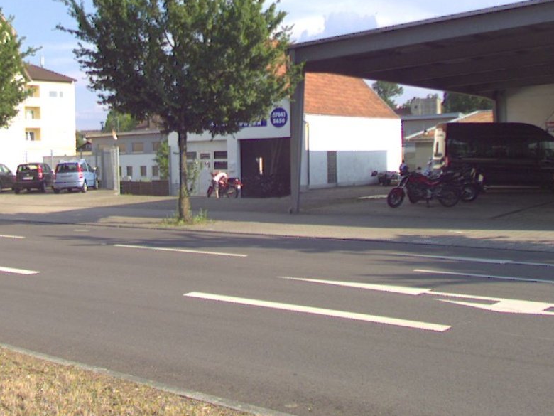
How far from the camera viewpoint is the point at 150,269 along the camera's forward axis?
10.6 m

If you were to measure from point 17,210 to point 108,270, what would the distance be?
1766cm

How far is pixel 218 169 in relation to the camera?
130 ft

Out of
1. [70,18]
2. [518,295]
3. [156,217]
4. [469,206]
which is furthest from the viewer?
[469,206]

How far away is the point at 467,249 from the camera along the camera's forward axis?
13.9 m

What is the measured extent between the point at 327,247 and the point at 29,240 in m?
6.81

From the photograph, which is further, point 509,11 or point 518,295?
point 509,11

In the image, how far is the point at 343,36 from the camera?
19.8 meters

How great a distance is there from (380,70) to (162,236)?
425 inches

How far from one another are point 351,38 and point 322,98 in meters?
15.9

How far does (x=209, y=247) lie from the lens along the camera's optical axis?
1404cm

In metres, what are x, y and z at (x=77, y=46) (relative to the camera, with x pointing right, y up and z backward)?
(-5.76, 4.52, -19.66)

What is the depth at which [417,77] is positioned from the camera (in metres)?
27.3

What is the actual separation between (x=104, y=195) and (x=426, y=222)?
1924 cm

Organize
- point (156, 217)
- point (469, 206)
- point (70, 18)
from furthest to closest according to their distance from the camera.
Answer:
point (469, 206) > point (156, 217) > point (70, 18)

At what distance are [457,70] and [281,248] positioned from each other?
1534 cm

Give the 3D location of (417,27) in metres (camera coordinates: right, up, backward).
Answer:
(3.66, 4.66, -19.39)

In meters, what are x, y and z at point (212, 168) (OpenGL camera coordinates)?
(-3.28, 1.88, -35.36)

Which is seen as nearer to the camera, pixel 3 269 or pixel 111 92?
pixel 3 269

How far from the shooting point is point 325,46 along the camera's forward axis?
66.8 ft

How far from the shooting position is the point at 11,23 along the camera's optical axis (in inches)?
1001

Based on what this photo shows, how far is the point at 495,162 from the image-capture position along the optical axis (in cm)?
2853

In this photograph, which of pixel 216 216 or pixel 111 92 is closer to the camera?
pixel 111 92
